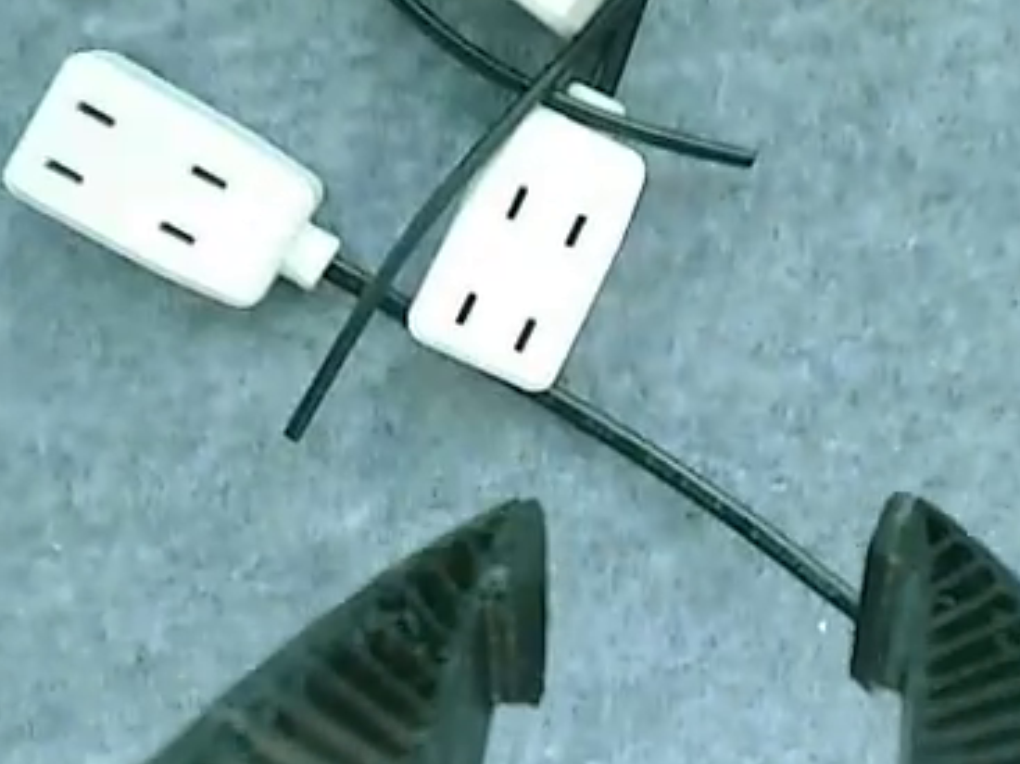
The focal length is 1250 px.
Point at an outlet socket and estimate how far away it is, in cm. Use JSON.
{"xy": [523, 243], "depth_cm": 23.7}
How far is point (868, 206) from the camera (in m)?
0.26
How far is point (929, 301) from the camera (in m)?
0.26
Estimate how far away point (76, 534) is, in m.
0.26
